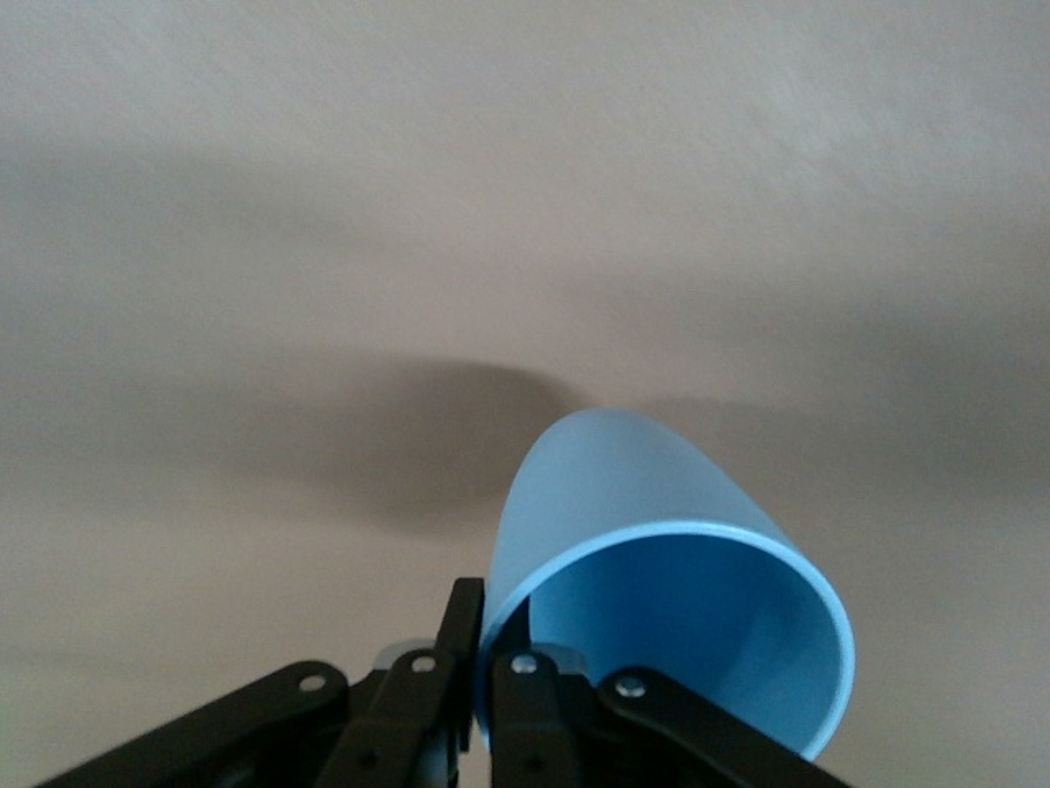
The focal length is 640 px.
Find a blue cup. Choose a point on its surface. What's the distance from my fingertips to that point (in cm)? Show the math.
Where the fingertips would meet: pixel (490, 641), depth ≈ 16.4 cm
Blue cup: pixel (643, 562), depth ≈ 21.5 cm
Ahead = object depth − fingertip depth = 21.5 − 16.4 = 5.1 cm
Right of the fingertips ≈ 4.9 cm
Down from the fingertips ≈ -0.8 cm
Distance = √(ahead² + right² + down²) = √(5.1² + 4.9² + (-0.8)²) = 7.1 cm
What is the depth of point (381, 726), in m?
0.096
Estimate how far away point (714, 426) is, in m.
0.265
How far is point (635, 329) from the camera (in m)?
0.251
